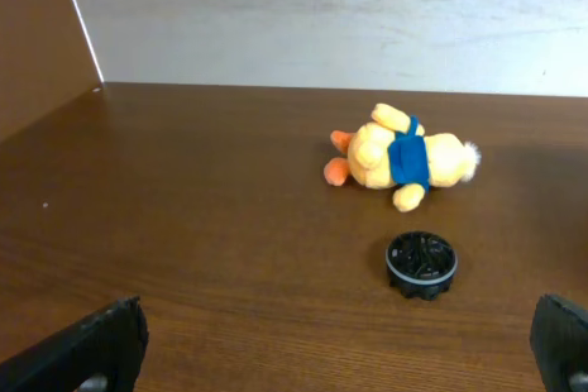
If the plush bear at [401, 158] slid sideways at a constant speed, which way, left or right, would get it out of the photo sooner? -> right
If the arm jogs its gripper a bit to the left in the camera image, does that move it toward or away from the plush bear at [401, 158]? -> away from
For the black cap at [421, 263] to come late in a sideways sweep across the picture, which side should the sweep start on, left or right? -> left
Which side of the frame should the arm head for if it wants to avoid the black cap at [421, 263]: left or right? -> left
